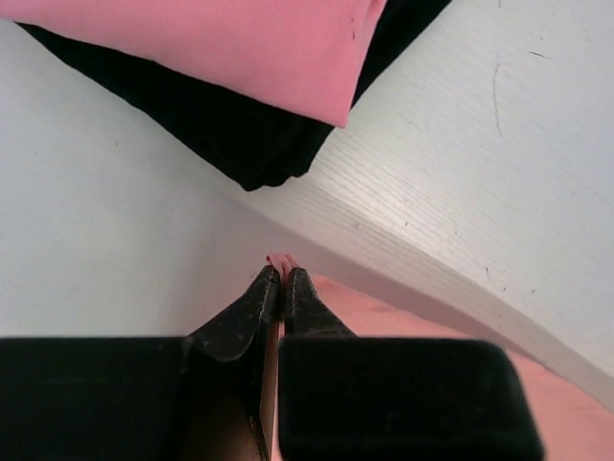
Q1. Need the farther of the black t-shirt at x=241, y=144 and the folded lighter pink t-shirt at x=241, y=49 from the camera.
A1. The black t-shirt.

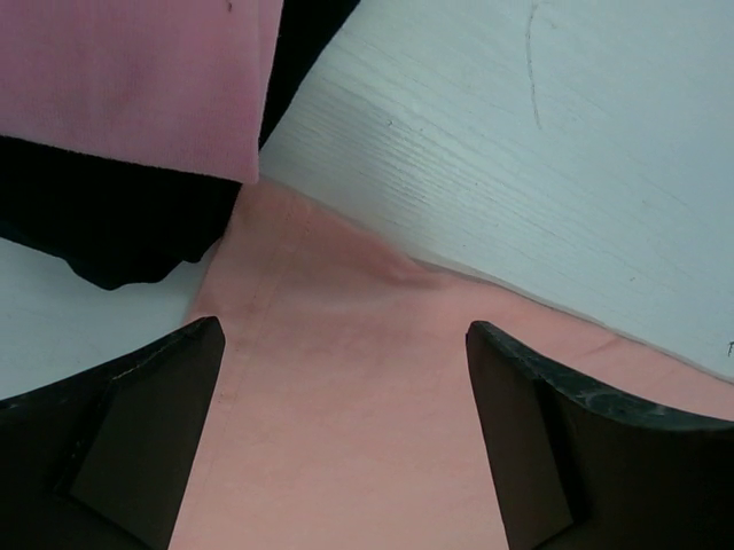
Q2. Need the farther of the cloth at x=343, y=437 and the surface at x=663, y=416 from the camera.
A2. The cloth at x=343, y=437.

